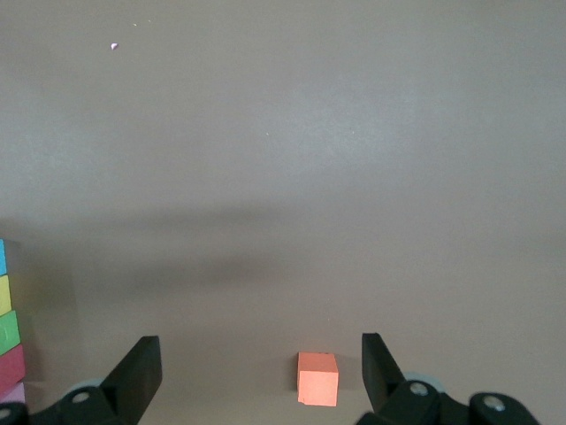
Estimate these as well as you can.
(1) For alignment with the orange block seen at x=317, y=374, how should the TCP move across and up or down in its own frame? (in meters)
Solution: Right 0.065 m and down 0.237 m.
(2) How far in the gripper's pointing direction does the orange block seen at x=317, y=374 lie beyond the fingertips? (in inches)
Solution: Around 13.9 in.
